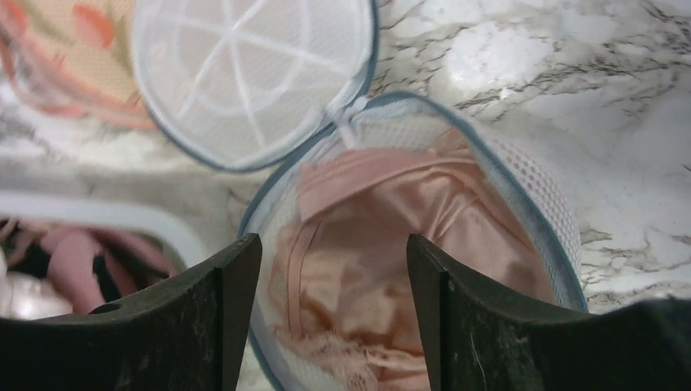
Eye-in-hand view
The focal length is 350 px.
To line up with the bra located at column 383, row 236, the gripper must shift right.
The bra located at column 383, row 236 lies at roughly 0.176 m from the camera.
